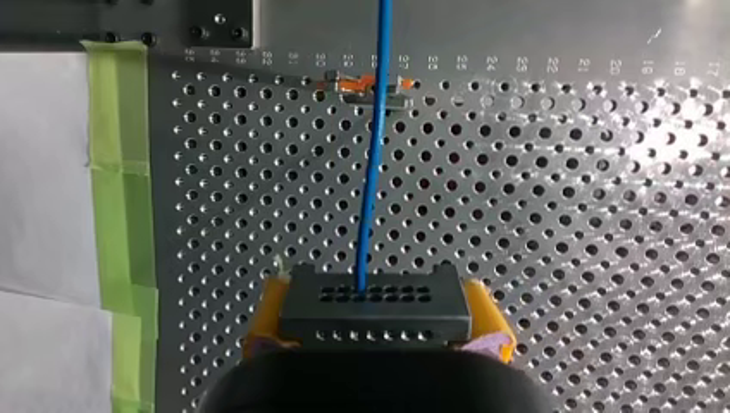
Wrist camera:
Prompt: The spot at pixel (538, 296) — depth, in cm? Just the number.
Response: 38.1

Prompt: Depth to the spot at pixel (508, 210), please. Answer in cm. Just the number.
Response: 37.2

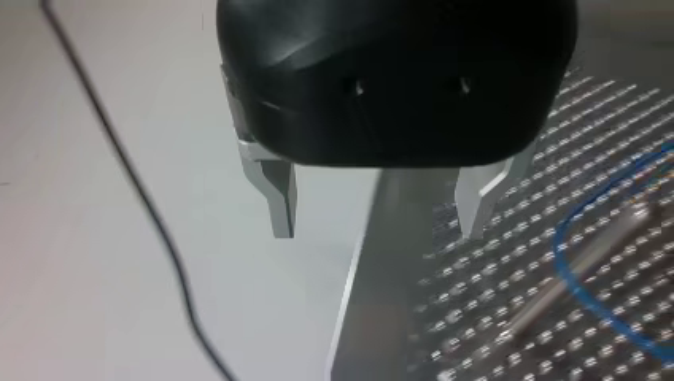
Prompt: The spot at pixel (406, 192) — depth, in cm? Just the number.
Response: 37.7

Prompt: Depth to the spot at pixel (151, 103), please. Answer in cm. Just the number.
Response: 42.5

